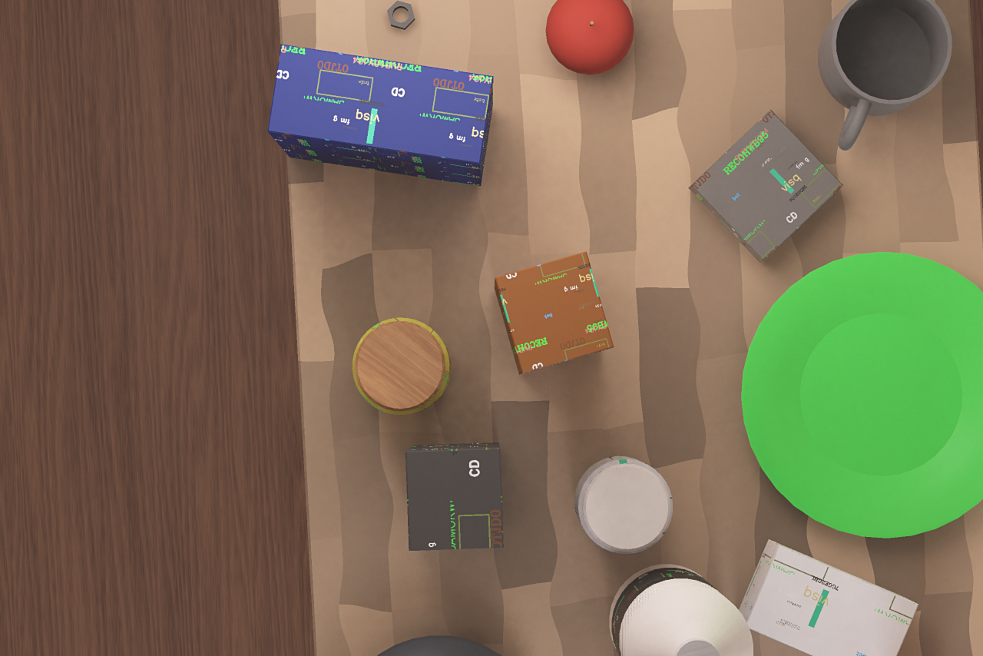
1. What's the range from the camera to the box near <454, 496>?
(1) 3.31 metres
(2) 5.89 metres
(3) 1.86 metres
(3) 1.86 metres
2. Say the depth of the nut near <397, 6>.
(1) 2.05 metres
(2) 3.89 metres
(1) 2.05 metres
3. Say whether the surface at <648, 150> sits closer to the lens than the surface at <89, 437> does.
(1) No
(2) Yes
(2) Yes
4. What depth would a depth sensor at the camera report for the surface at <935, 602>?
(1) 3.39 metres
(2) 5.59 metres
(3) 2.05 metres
(3) 2.05 metres
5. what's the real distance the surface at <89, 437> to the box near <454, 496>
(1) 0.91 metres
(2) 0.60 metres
(1) 0.91 metres
